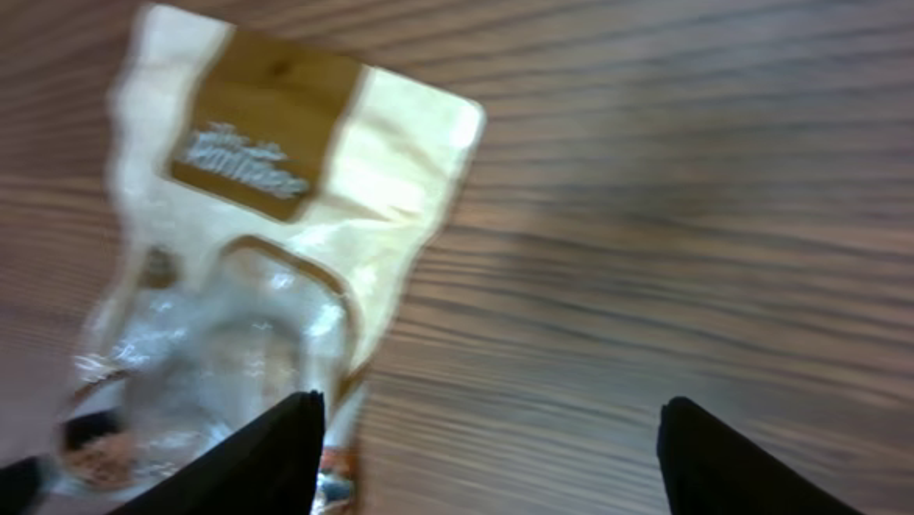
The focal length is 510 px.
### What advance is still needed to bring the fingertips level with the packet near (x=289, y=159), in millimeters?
114 mm

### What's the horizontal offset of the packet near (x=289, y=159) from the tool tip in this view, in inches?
left 3.1 in

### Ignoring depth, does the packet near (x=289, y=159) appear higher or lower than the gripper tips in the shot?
higher

